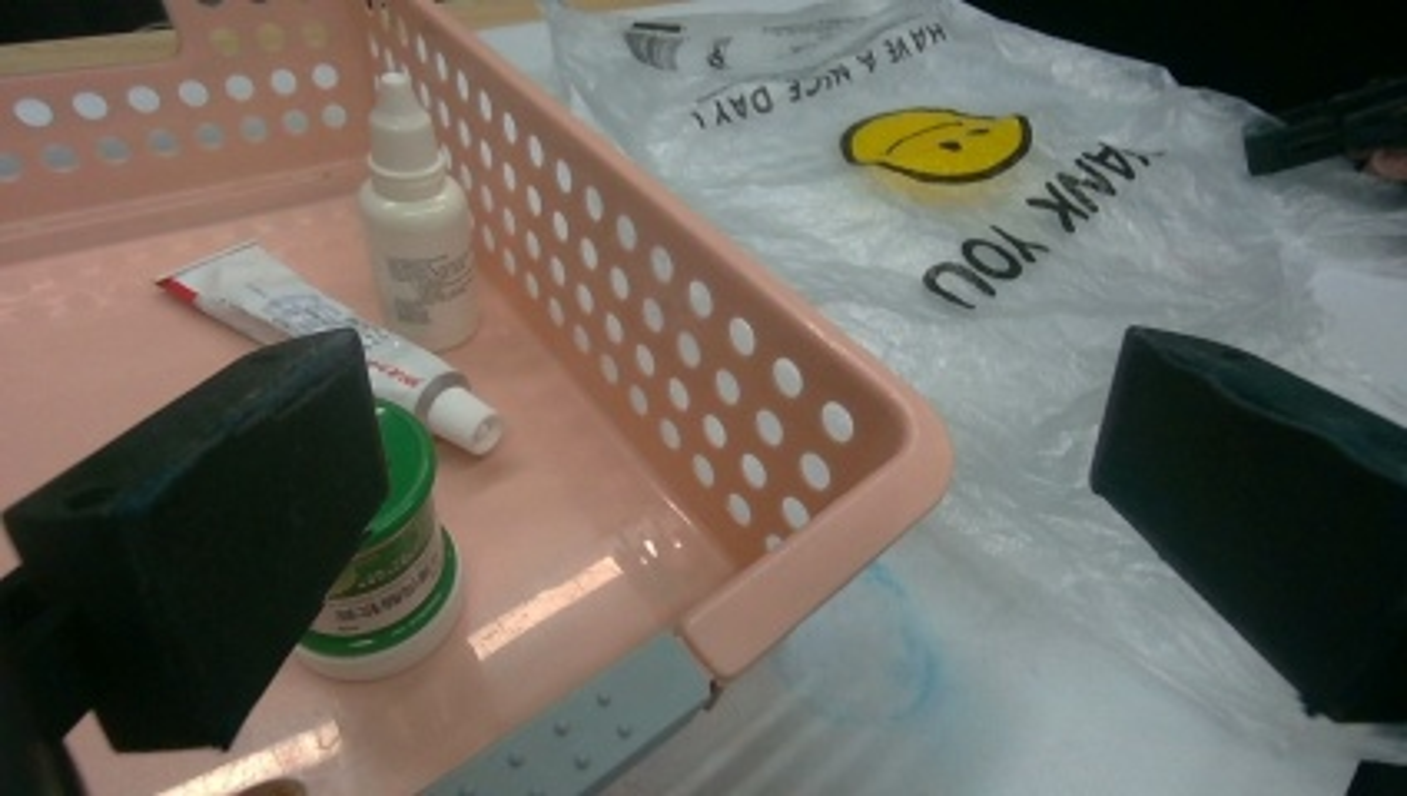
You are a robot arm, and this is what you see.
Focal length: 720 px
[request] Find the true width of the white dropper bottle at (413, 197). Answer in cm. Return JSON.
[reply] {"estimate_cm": 2.9}
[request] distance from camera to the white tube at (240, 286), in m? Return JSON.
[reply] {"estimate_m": 0.227}
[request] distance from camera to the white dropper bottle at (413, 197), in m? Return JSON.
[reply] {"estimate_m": 0.202}
